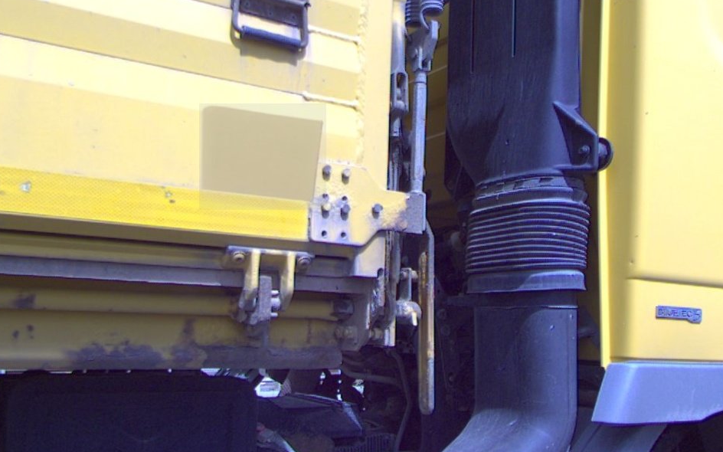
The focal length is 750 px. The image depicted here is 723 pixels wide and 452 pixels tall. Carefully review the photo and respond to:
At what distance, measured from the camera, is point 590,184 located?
1718 millimetres

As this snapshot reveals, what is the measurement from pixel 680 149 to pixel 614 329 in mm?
394

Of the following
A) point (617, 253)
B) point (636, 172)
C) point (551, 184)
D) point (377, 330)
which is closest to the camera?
point (636, 172)

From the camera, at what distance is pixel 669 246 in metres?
1.67

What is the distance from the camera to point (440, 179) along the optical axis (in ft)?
6.87

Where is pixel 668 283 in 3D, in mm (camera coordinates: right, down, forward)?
(668, 124, 1657)

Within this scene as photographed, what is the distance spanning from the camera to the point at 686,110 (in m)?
1.67

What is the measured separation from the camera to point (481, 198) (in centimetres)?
166

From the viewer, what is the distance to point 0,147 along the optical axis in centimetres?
130

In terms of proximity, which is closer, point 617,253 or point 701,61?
point 701,61

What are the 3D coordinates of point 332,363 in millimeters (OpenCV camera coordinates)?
(-107, 494, 2774)

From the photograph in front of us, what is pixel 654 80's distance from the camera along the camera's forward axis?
1.75 meters

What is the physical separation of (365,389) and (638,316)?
57.8 inches

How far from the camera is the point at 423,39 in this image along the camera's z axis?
118 centimetres

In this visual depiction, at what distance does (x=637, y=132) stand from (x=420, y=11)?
1.69 feet

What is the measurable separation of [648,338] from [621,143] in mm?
409

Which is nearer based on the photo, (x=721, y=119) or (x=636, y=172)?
(x=636, y=172)

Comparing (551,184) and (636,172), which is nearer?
(636,172)

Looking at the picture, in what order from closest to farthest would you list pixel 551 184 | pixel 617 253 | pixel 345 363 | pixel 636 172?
pixel 636 172
pixel 551 184
pixel 617 253
pixel 345 363

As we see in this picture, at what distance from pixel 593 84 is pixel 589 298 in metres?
0.45

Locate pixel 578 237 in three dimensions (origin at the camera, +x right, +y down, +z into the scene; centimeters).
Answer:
(48, 3, 167)

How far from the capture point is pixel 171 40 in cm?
114

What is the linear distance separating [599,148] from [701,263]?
0.34 meters
